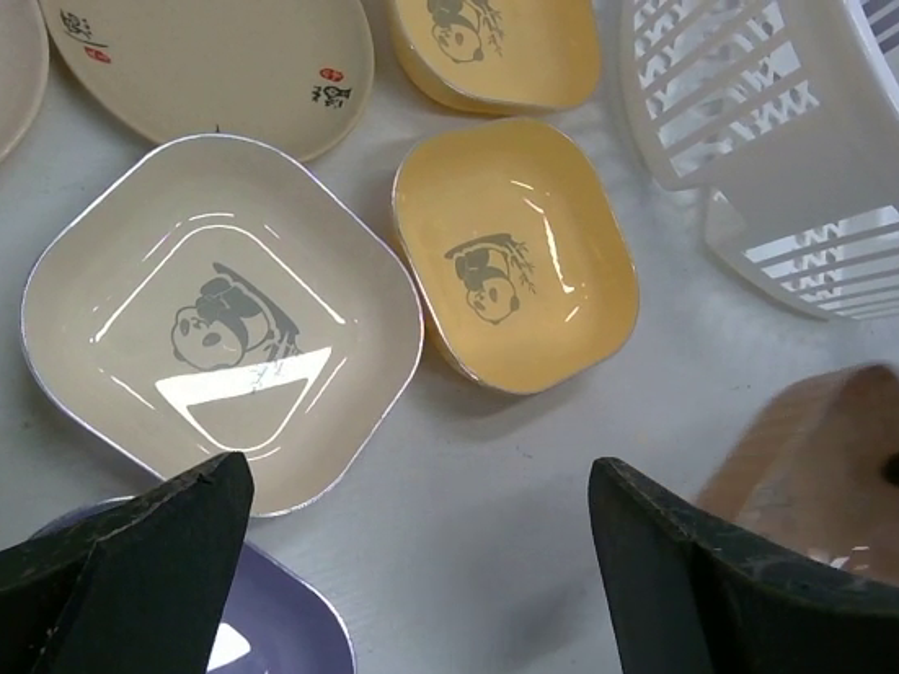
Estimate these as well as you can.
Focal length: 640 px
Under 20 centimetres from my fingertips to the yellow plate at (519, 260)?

No

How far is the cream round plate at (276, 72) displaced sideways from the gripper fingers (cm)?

7.9 centimetres to the left

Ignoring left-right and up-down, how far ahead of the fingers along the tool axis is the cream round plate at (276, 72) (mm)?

248 millimetres

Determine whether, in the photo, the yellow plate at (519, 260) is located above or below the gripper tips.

Above

